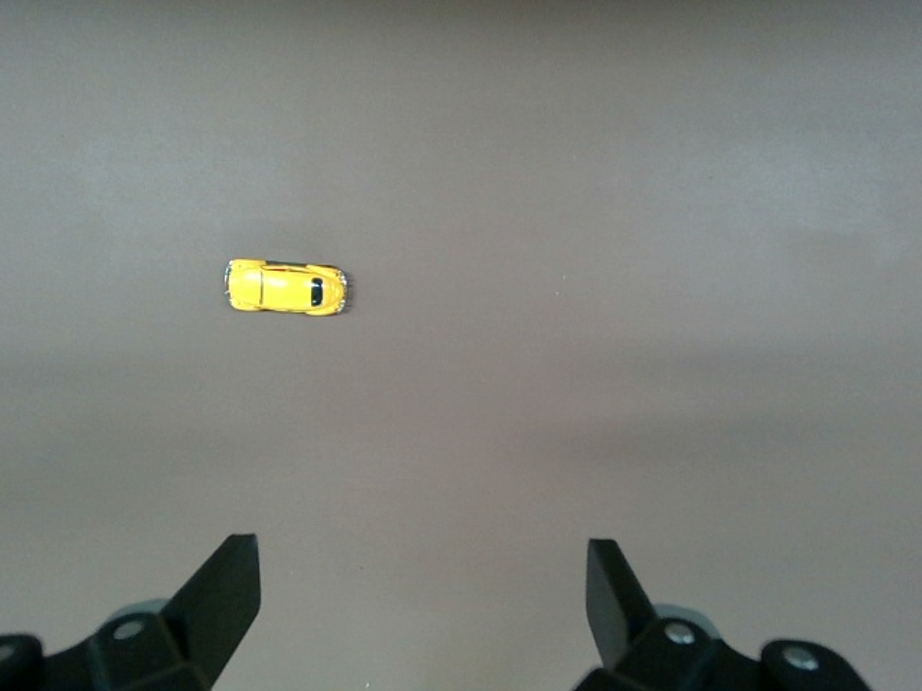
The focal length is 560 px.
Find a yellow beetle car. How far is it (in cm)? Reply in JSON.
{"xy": [257, 284], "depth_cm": 49.7}
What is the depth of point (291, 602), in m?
0.583
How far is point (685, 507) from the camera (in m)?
0.572
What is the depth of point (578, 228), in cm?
52.6
